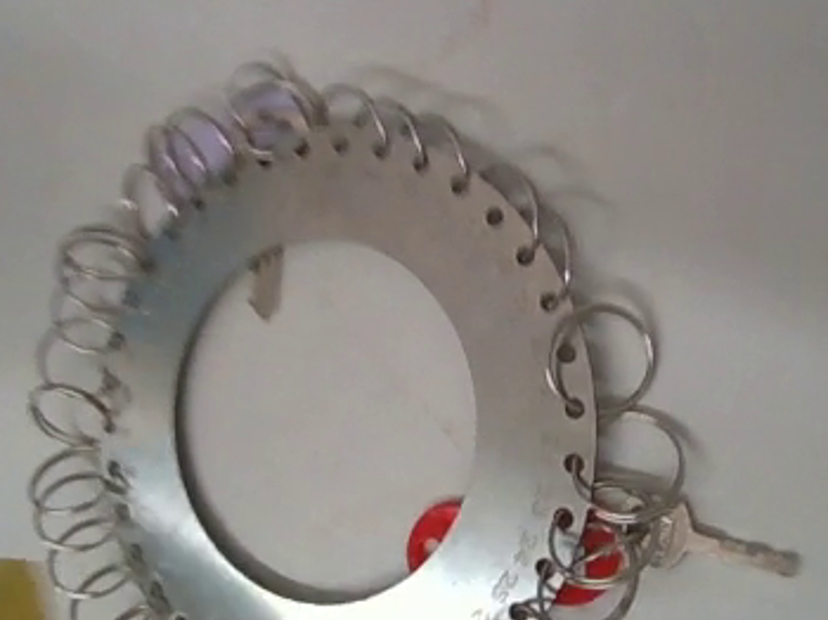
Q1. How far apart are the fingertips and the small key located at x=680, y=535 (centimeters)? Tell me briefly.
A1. It measures 10.7 centimeters.

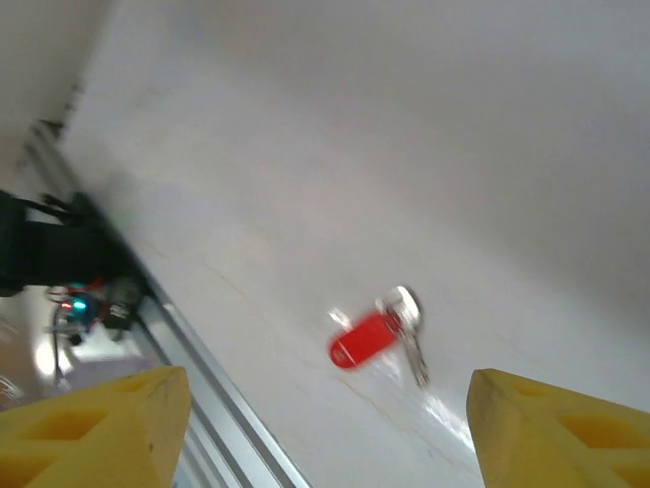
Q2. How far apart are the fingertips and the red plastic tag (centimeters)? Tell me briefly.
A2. It measures 13.9 centimeters.

